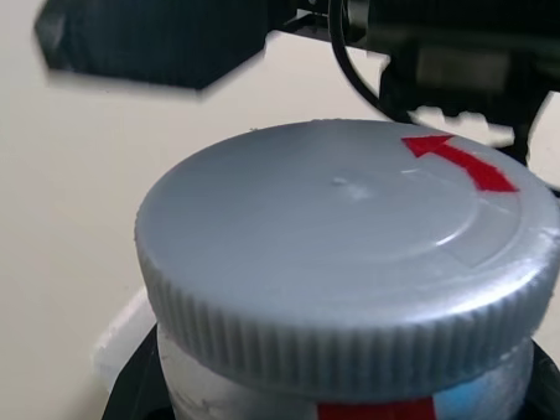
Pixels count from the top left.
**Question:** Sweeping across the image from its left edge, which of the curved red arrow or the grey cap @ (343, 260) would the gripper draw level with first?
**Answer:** the grey cap

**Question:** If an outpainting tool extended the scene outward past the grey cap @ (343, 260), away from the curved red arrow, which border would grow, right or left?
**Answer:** left

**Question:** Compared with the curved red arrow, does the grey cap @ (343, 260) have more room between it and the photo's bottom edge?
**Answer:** no

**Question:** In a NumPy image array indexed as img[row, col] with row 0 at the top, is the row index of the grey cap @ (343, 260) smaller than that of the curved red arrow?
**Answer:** no

